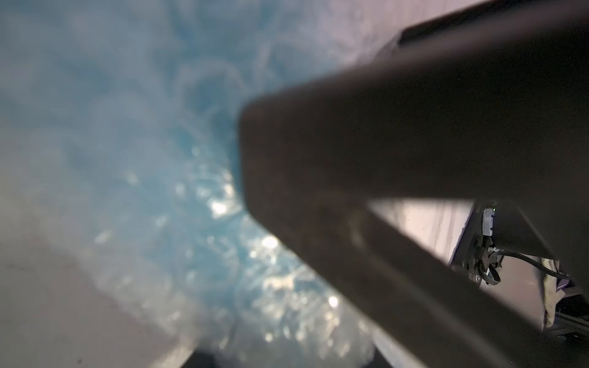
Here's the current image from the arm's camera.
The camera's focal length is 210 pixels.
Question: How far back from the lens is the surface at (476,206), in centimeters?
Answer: 28.8

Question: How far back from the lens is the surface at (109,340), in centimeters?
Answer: 8.2

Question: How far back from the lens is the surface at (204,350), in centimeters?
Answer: 6.1

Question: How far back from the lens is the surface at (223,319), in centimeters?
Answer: 10.3

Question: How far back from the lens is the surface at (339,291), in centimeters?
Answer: 6.6

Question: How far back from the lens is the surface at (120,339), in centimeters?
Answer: 8.4

